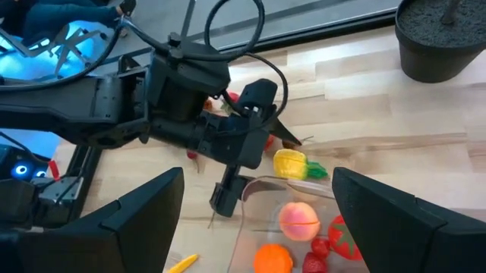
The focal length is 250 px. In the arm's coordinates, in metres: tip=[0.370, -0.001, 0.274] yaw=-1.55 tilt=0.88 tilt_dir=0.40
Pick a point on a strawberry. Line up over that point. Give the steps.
Strawberry: at (320, 245)
Where the gripper would land: (330, 225)
Gap right in the picture ≈ -0.018 m
Gap up in the picture ≈ -0.023 m
Picture right, in the arm's axes = (cos(yaw), sin(yaw)) = (cos(-1.55), sin(-1.55)) = (0.021, -1.000)
Picture up, in the arm's axes = (-sin(yaw), cos(yaw)) = (1.000, 0.021)
Move = gap right * picture right + gap up * picture up = -0.018 * (0.021, -1.000) + (-0.023) * (1.000, 0.021) = (-0.023, 0.018) m
Goal = tip + move = (0.370, -0.001) + (-0.023, 0.018) = (0.347, 0.017) m
Distance to move = sqrt((-0.023)^2 + 0.018^2) = 0.029 m
Already lined up (within 0.02 m)? 0.029 >= 0.02, so no
